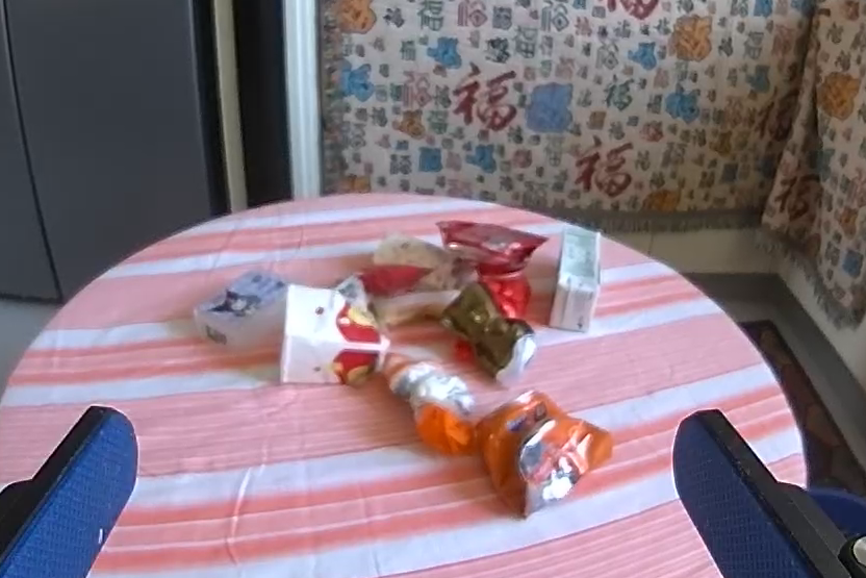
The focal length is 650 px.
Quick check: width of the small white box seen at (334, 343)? I'd put it at 8.2 cm.
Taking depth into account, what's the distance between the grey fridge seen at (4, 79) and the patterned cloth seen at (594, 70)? approx 117.5 cm
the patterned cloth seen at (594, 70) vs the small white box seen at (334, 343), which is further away The patterned cloth, by depth.
